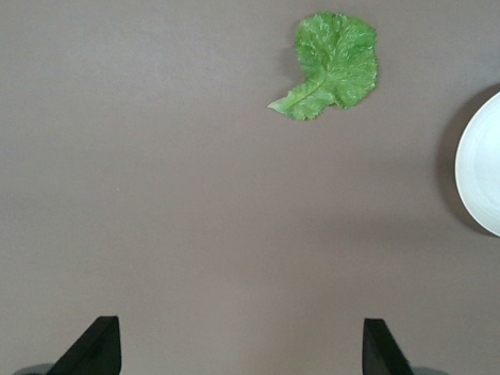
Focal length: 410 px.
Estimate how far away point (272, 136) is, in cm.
59.4
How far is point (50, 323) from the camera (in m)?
0.677
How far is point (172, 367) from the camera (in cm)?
68.0
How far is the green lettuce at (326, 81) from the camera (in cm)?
54.0
